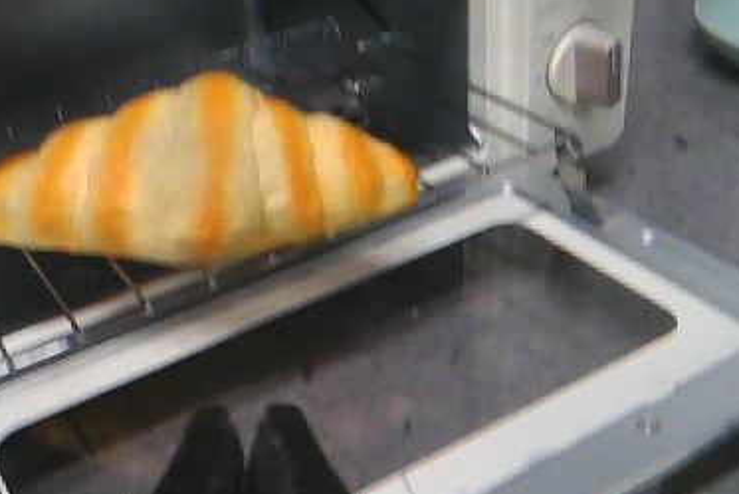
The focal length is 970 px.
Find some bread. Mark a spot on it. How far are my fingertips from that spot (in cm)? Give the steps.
Where the fingertips would meet: pixel (241, 477), depth ≈ 11.6 cm
Bread: pixel (207, 169), depth ≈ 31.2 cm
Forward = object depth - fingertip depth = 31.2 - 11.6 = 19.6 cm
Right of the fingertips ≈ -1.2 cm
Down from the fingertips ≈ -4.2 cm
Distance = sqrt(forward^2 + right^2 + down^2) = sqrt(19.6^2 + (-1.2)^2 + (-4.2)^2) = 20.1 cm
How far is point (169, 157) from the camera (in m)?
0.317
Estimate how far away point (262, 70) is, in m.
0.532
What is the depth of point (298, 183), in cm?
31.7
